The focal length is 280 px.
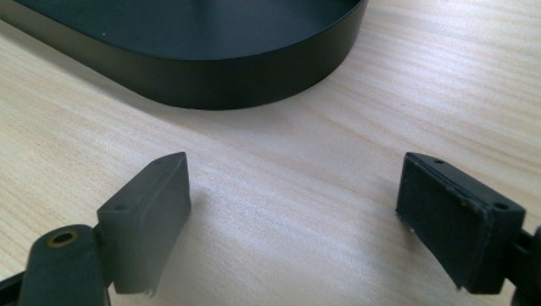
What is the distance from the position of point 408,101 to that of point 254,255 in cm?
9.3

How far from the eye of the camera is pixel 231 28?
5.79 inches

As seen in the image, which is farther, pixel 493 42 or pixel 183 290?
pixel 493 42

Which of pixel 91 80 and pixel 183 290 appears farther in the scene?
pixel 91 80

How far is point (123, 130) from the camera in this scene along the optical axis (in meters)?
0.118

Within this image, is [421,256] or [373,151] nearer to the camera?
[421,256]

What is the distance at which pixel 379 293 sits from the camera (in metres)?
0.087

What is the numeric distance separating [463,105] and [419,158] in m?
0.064

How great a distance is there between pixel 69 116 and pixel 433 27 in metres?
0.184

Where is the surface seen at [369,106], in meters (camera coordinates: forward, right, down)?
(0.122, 0.044, -0.020)

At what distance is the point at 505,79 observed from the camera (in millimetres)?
128

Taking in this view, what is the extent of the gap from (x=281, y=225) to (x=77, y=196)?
7.8 cm

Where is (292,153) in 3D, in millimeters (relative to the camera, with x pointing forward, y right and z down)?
(112, 9, 0)

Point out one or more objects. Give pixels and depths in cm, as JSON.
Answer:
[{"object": "tray wall", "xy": [211, 77], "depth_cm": 10.6}]

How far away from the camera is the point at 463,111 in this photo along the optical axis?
0.120 metres

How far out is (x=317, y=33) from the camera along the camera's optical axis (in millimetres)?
104

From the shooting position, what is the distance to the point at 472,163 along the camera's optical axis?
0.108m

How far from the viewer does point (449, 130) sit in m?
0.115
